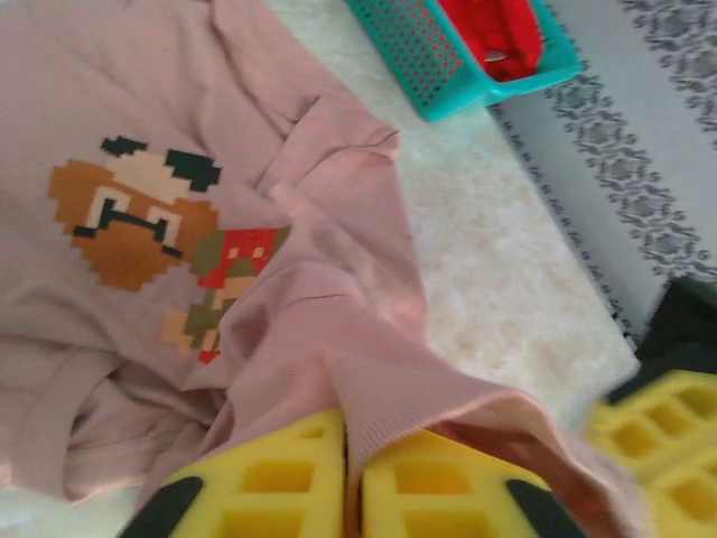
- measured distance the spot at pixel (255, 442) to the spot at pixel (137, 161) (cm): 28.7
- depth to the spot at pixel (255, 442) (cm): 7.6
- the spot at pixel (704, 322) distance from lens (cm): 15.5
- farther one between the spot at pixel (31, 507) and the spot at pixel (137, 161): spot at pixel (137, 161)
